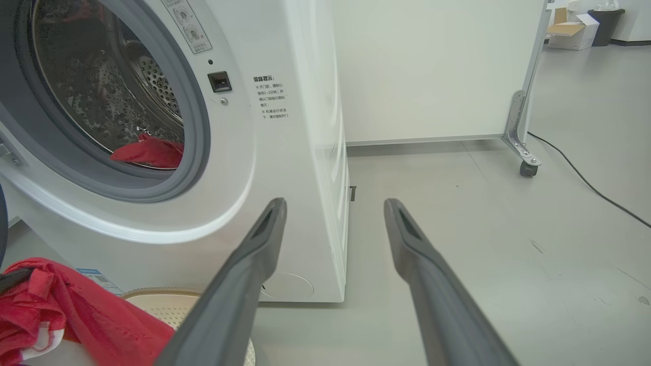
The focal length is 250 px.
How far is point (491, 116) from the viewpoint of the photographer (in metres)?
0.847

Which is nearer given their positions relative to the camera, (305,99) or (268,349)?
(305,99)

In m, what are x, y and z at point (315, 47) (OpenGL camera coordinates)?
(-0.013, 0.204, -0.330)

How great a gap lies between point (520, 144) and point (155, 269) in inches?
44.71

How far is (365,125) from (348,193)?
0.913 ft

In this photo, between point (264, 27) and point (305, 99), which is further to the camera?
point (305, 99)

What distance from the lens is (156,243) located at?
17.24 inches

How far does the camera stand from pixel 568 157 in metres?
0.865

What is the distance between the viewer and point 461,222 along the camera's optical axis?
695mm

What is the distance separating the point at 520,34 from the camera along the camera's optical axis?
2.240 ft

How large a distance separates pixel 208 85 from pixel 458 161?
35.86 inches

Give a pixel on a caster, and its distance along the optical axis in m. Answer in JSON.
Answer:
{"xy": [528, 169], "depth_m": 0.787}

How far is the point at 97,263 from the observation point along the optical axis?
0.496 m

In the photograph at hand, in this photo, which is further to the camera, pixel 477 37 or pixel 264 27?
pixel 477 37

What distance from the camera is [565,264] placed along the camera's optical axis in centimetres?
55.3

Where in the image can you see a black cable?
(583, 179)

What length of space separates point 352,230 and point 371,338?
0.303 metres

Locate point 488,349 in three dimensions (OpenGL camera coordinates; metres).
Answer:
(0.037, -0.034, -0.055)

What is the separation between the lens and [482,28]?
0.687m
